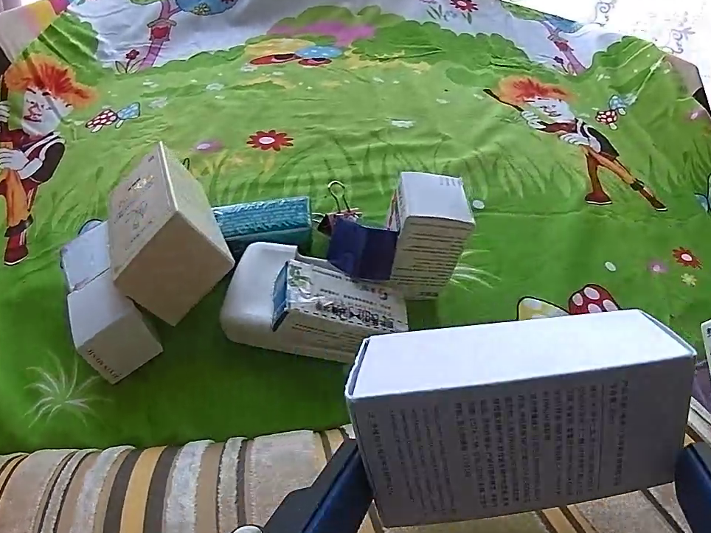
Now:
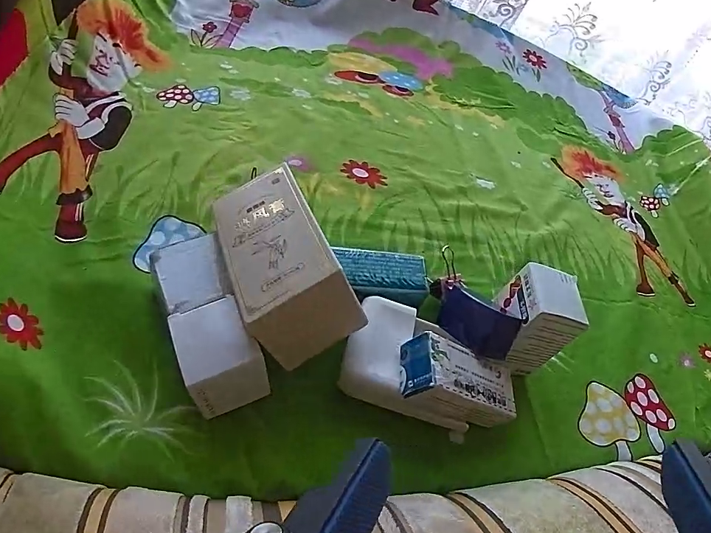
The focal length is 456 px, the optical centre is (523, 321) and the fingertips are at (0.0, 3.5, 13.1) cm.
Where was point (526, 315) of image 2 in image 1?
[399, 226]
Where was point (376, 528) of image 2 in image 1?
[214, 460]
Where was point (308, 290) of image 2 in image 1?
[155, 236]
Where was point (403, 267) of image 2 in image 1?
[285, 210]
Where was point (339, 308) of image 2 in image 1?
[195, 251]
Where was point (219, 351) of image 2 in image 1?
[101, 314]
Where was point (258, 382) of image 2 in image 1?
[144, 340]
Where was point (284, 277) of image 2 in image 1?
[141, 233]
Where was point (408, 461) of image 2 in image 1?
[294, 400]
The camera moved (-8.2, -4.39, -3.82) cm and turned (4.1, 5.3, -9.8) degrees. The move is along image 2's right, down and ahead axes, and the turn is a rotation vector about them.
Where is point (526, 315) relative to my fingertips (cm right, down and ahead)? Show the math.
In image 1: (399, 226)
Lens distortion: small
With the camera's turn undone = (399, 226) rotated by (-4.1, -5.3, 9.8) degrees = (370, 234)
Disparity in x = 370 - 526 = -156 px
Pixels from centre = 370 - 523 = -153 px
Depth = (focal length · move right - pixels from centre · move ahead) / disparity = (456 · (-8.2) - (-153) · (-3.82)) / (-156) = (-3739.2 - 584.46) / (-156) = -4323.66 / (-156) = 27.7 cm
Right of the camera = (x - centre x) · depth / focal length = (526 - 523) · 27.7 / 456 = 0.2 cm
Down from the camera = (y - centre y) · depth / focal length = (315 - 321) · 27.7 / 456 = -0.4 cm
Offset = (right, down, depth) - fingertips = (0.2, -0.4, 27.7) - (0.0, 3.5, 13.1) = (0.2, -3.9, 14.6) cm
Between the fingers? no
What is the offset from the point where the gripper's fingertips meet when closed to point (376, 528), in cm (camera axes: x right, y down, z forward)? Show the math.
In image 1: (214, 460)
Lens distortion: too large to triangulate
Estimated depth ≈ 16.6 cm
Right of the camera ≈ -6.0 cm
Down from the camera ≈ 8.5 cm
Offset = (right, down, depth) - fingertips = (-6.0, 8.5, 16.6) - (0.0, 3.5, 13.1) = (-6.0, 5.0, 3.5) cm
Between the fingers? no
